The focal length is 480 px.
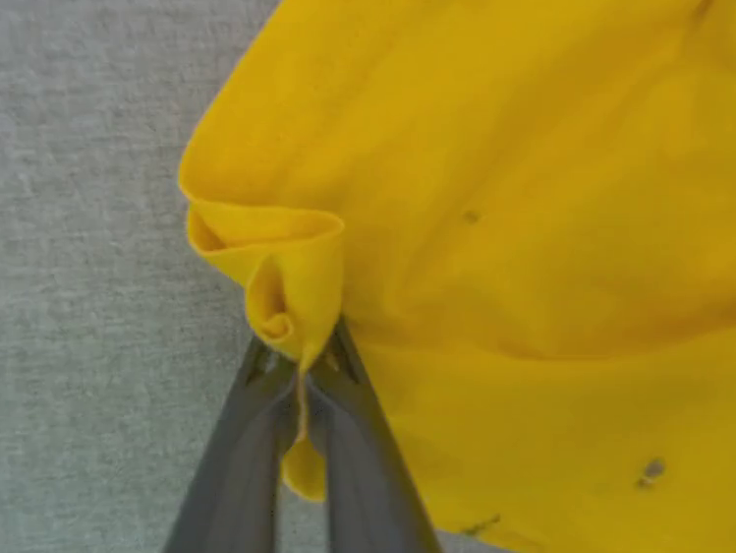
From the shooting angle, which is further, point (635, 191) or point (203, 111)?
point (635, 191)

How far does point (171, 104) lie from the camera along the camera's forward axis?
8.1 cm

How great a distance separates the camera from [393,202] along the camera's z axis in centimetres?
9.0

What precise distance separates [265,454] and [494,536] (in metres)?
0.072

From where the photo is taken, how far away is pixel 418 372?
0.336 ft

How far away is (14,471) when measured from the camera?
0.089 m

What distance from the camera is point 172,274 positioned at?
8.6 cm

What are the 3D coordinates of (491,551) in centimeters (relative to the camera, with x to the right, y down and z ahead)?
(2.8, 6.3, 11.8)

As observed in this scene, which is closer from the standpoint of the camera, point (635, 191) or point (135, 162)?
point (135, 162)

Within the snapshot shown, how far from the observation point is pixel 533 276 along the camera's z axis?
0.335ft

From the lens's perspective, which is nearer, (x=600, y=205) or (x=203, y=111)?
(x=203, y=111)

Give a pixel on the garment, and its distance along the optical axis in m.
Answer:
[580, 240], 0.104 m

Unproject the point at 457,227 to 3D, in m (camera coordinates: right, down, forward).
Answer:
(0.017, -0.009, 0.096)

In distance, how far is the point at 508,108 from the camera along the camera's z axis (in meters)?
0.092

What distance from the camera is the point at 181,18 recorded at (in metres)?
0.079

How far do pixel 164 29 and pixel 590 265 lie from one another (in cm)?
9.6

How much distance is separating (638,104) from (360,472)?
0.291 feet
